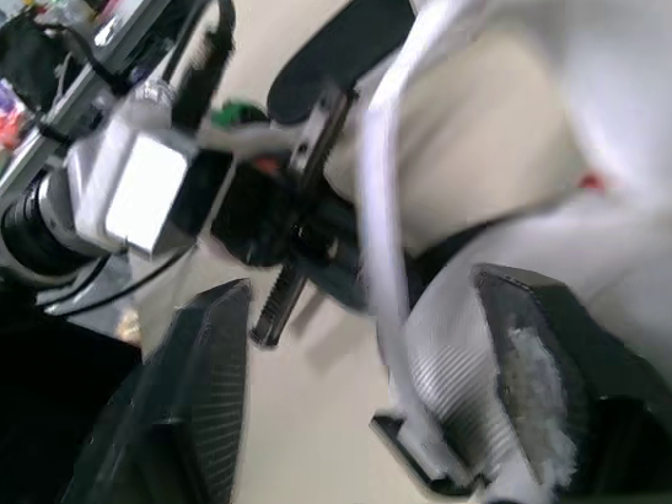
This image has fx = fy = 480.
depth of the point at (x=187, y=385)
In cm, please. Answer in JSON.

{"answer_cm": 6.7}

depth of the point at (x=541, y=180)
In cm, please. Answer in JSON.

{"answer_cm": 20.4}

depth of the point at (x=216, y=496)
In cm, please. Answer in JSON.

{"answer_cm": 7.2}

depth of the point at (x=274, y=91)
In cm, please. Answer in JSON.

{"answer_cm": 32.8}

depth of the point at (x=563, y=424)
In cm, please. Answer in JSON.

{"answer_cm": 7.0}

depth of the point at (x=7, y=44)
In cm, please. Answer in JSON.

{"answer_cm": 111.0}

